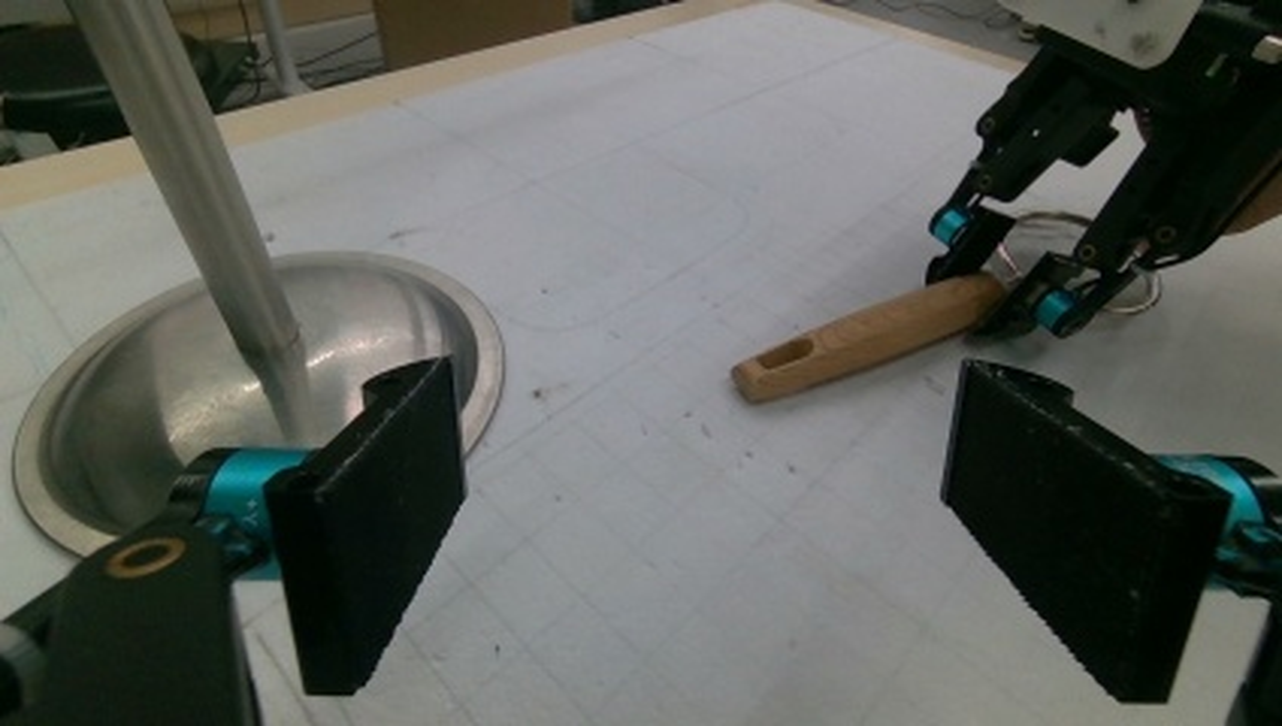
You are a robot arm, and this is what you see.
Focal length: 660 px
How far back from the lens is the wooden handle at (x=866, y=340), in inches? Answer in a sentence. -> Relative to the camera, the wooden handle at (x=866, y=340) sits at a depth of 9.4 in.
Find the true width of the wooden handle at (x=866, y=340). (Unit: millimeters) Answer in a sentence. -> To fit around the wooden handle at (x=866, y=340), the fingers should spread 19 mm.
